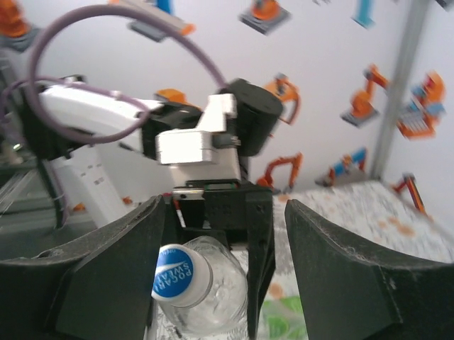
What's the camera's distance to the blue-printed cap at (181, 273)?
[1] 12 inches
[2] 6 inches
Answer: 2
The blue-printed cap at (181, 273) - right of the hand or not?
[1] Yes
[2] No
Answer: 2
